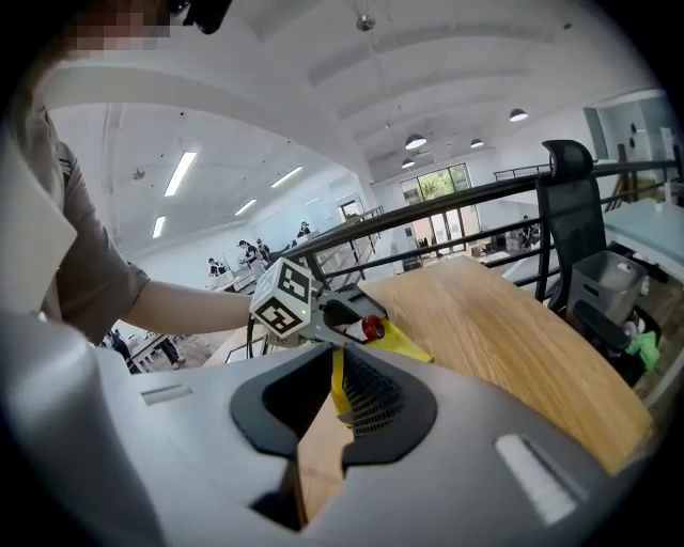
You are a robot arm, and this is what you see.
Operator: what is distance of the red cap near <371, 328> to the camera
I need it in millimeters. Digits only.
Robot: 261
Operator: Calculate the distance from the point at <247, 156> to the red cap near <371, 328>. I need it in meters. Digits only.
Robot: 5.389
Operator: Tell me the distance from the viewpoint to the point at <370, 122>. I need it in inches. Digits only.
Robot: 147.0
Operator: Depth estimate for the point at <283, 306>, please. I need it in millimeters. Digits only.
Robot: 195
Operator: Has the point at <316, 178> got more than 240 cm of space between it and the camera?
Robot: yes
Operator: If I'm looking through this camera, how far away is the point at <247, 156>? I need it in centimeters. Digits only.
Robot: 362.0
